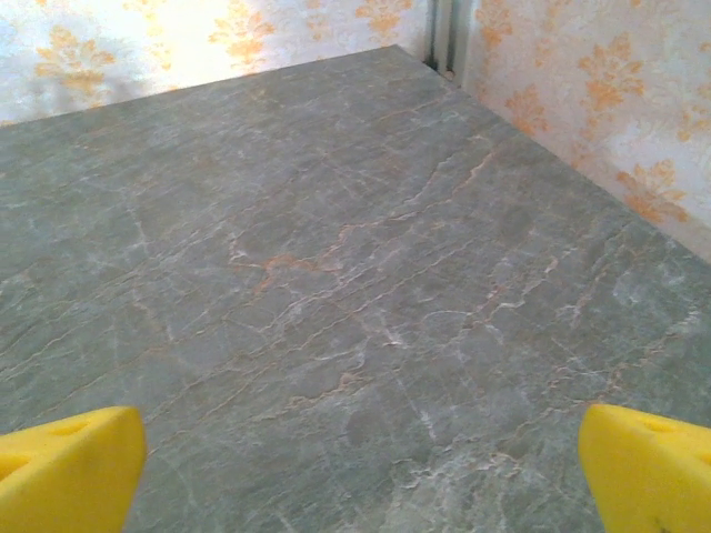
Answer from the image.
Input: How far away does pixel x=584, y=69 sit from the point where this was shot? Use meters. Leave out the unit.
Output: 0.332
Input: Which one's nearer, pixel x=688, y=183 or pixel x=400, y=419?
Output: pixel x=400, y=419
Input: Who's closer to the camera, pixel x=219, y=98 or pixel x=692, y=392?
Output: pixel x=692, y=392
